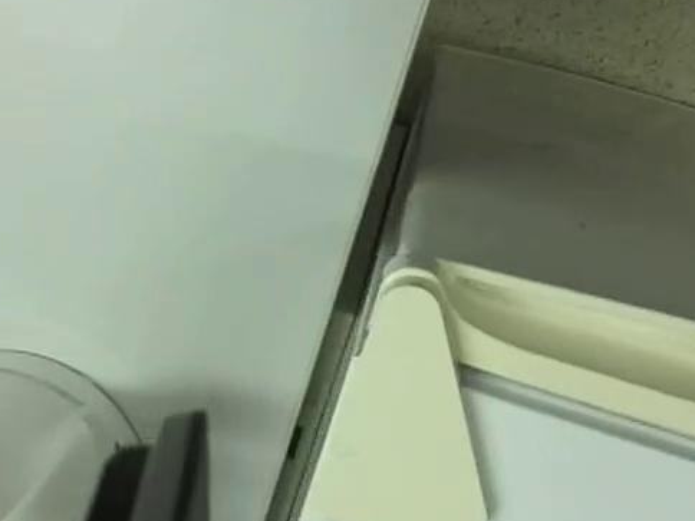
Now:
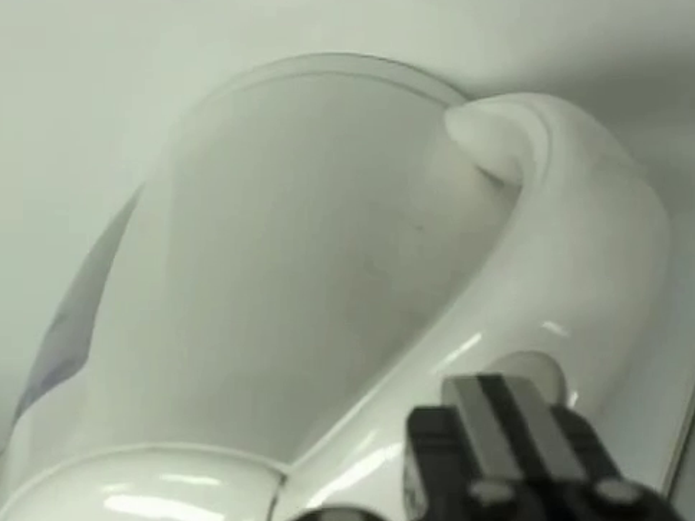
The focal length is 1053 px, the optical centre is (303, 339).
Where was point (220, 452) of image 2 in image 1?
out of view
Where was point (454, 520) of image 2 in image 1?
on the gripper
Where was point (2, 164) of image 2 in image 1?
out of view
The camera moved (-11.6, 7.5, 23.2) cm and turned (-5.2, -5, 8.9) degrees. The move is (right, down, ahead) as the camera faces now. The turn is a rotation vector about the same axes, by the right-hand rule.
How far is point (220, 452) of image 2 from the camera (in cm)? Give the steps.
Match in image 1: out of view, so can't triangulate
Depth ≈ 18.9 cm
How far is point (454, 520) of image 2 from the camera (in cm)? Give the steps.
Match in image 1: it moves with the camera, so can't triangulate
Depth ≈ 12.6 cm
